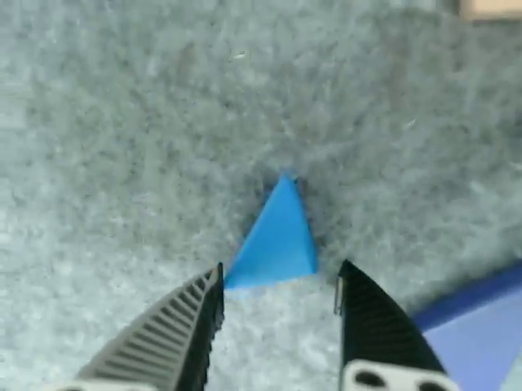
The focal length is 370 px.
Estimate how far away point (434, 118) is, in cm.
10.2
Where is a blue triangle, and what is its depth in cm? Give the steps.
Position in the image: (276, 254)
Edge pixels: (252, 230), (316, 265)
Size in the image = √((316 − 252)² + (265 − 230)²) = 73 px
Real size ≈ 2.3 cm
Distance = focal length × real size ÷ size in the image = 370 × 2.3 ÷ 73 = 11.7 cm
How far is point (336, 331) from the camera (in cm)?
13.0
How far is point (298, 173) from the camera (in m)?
0.11
